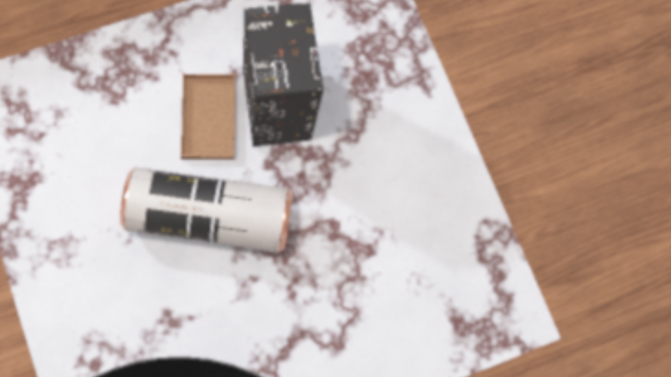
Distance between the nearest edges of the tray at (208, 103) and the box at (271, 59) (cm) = 0.7
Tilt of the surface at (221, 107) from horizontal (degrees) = 0
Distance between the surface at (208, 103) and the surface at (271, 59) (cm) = 14.5
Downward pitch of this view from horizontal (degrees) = 75
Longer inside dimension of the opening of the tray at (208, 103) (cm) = 7.2
